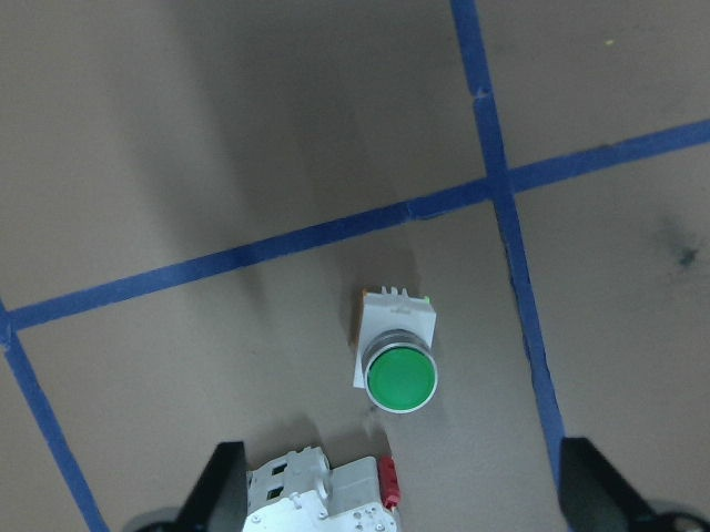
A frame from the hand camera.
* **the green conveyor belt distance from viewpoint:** no green conveyor belt in this image
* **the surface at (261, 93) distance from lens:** 218 mm
